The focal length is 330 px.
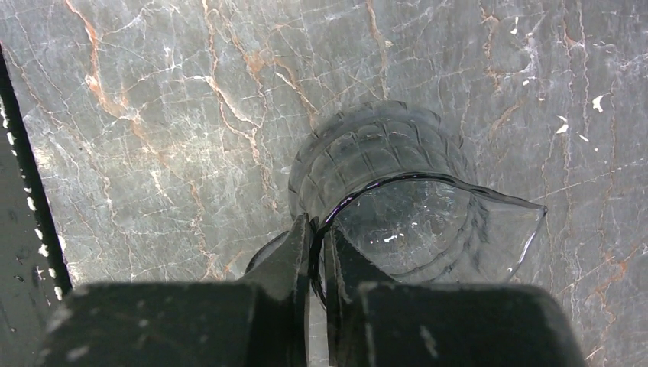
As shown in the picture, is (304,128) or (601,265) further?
(601,265)

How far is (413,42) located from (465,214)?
11.7 cm

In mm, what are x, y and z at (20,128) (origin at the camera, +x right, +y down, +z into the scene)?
(-176, -33, 191)

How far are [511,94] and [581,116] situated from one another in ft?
0.169

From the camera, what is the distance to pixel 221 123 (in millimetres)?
197

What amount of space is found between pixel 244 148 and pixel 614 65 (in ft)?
0.764

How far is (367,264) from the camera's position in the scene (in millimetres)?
90

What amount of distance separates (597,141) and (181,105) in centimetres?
26.7

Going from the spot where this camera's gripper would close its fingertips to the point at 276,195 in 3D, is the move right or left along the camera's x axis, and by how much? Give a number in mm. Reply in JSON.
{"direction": "left", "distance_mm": 28}

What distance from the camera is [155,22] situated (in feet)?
0.584

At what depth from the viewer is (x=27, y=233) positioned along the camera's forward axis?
0.694 ft

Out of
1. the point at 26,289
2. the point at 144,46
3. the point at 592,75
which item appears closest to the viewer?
the point at 144,46

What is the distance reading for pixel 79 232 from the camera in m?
0.214

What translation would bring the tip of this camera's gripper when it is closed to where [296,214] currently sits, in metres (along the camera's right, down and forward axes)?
(-0.016, 0.003, 0.070)

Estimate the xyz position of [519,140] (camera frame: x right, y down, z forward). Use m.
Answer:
(0.128, -0.029, 0.213)

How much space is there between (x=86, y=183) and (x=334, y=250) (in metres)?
0.182

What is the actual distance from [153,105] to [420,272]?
0.204 m

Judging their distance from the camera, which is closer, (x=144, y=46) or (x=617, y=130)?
(x=144, y=46)

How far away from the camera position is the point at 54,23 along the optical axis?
17.5cm

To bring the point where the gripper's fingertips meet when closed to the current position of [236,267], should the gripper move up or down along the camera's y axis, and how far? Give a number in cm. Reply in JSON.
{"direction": "down", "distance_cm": 4.1}

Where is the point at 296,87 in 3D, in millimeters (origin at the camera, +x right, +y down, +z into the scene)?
(-15, -57, 194)

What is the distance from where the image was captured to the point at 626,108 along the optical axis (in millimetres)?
211

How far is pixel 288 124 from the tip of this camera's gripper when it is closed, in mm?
76

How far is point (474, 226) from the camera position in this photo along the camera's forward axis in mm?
229

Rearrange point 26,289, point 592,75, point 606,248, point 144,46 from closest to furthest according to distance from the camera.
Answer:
point 144,46
point 592,75
point 26,289
point 606,248

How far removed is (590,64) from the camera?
0.200 metres

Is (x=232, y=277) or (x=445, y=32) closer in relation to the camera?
(x=445, y=32)
